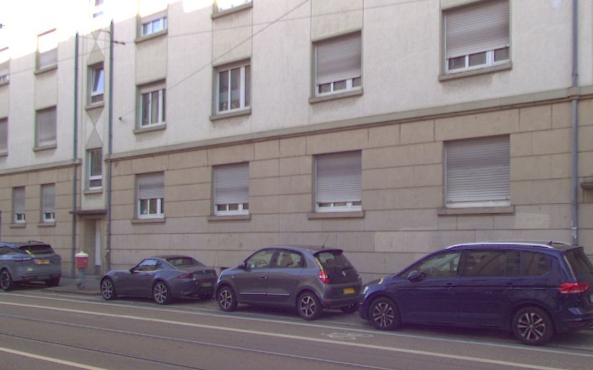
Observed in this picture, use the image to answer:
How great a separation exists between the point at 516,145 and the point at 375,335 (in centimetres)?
616

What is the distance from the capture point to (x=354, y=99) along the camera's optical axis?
17.5 metres

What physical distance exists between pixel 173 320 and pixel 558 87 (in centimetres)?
963

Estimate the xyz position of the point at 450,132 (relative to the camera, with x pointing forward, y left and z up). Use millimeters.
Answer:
(15578, -3767, 1243)

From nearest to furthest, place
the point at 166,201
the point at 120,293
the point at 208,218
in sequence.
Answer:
the point at 120,293 → the point at 208,218 → the point at 166,201

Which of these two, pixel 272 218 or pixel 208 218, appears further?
pixel 208 218

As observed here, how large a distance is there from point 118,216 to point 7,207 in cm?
844

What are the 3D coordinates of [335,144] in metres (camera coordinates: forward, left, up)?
(17.77, -1.09, 1.09)

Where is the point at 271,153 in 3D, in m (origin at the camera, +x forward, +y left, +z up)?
(19.30, 0.73, 0.92)

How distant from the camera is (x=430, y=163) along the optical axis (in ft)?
52.1

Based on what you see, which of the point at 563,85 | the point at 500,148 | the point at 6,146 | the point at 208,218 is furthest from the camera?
the point at 6,146

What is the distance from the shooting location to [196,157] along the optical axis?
21419mm

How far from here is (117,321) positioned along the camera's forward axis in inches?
500

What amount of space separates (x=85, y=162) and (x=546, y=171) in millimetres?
18250

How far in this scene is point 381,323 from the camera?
1178 centimetres

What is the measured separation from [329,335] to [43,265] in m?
14.0

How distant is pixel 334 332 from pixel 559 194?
606 centimetres

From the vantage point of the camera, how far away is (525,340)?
10.1m

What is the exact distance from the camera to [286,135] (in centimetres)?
1883

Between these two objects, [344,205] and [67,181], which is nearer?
[344,205]

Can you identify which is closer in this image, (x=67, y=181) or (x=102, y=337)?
(x=102, y=337)

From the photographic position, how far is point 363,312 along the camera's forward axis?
1221 cm

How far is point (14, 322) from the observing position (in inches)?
484
